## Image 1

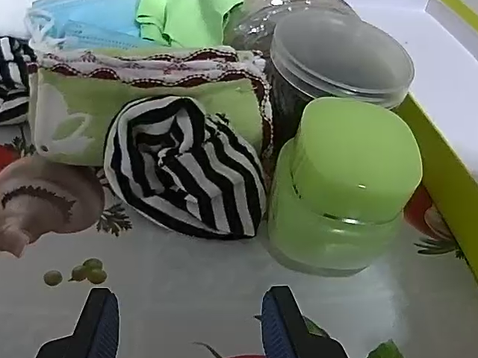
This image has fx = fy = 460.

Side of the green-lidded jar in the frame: right.
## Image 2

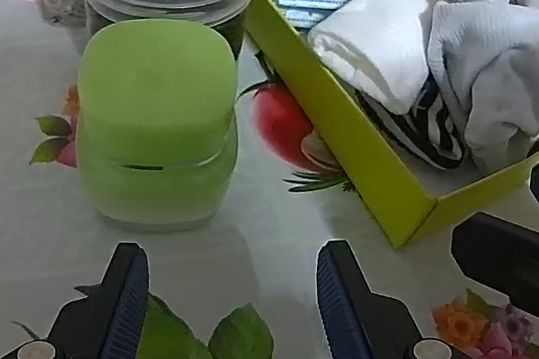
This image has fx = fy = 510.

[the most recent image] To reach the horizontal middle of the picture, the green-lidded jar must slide right.
